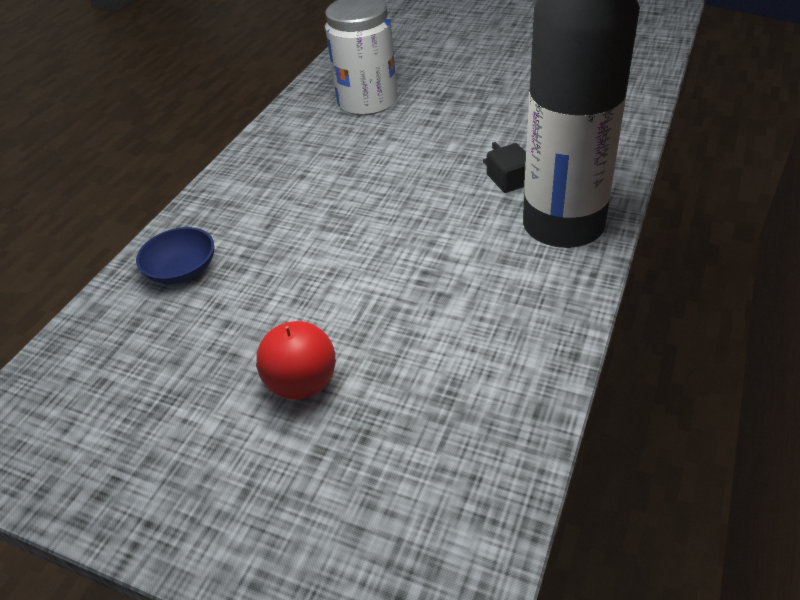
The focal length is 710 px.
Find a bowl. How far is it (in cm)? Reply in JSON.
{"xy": [176, 255], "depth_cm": 77.4}
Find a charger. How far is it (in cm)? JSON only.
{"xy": [506, 166], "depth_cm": 79.1}
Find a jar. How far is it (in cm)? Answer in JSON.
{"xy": [361, 55], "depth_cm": 89.4}
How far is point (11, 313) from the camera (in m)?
1.690
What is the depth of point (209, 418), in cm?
61.9
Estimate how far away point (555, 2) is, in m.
0.583
